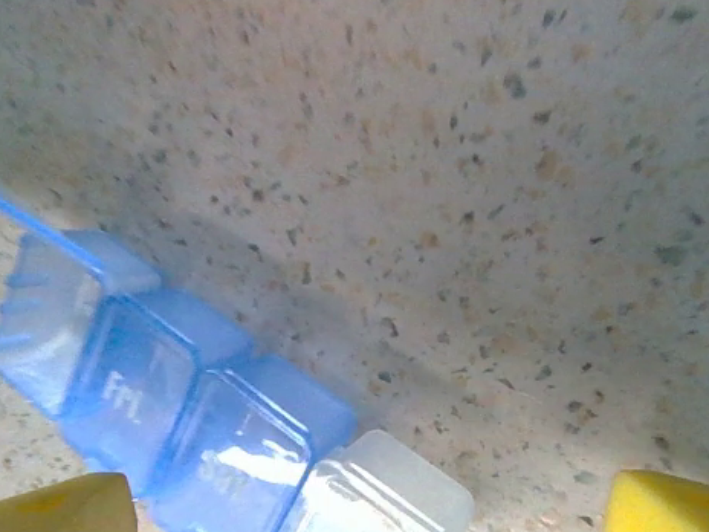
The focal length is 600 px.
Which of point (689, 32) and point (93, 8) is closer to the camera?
point (689, 32)

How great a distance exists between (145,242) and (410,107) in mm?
74

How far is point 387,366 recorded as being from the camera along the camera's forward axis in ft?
0.405

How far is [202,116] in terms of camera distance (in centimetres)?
13.8

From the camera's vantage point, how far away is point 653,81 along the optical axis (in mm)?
100

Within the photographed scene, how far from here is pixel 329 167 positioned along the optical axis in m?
0.126

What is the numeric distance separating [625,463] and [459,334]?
0.123 ft

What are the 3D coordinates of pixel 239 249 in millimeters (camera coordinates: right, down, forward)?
(-26, -4, 137)

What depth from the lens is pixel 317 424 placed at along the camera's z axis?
11.4cm

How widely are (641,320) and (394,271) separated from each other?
0.046 metres

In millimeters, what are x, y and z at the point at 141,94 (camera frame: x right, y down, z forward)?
(-52, -41, 145)

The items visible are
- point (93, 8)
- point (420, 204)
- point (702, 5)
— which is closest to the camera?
point (702, 5)

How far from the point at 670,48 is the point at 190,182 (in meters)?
0.102

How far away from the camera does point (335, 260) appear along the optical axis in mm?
127

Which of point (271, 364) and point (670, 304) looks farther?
point (271, 364)

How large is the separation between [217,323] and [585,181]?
0.268 feet

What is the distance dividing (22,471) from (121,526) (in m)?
0.109

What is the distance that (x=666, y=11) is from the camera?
98 mm

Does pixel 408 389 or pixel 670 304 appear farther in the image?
pixel 408 389

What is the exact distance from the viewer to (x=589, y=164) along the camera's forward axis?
4.13 inches

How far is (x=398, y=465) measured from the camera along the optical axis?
0.371 ft

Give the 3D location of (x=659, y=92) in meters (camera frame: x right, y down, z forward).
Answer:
(0.051, -0.029, 0.100)

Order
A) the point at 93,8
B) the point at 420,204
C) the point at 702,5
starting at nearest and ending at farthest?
the point at 702,5 → the point at 420,204 → the point at 93,8
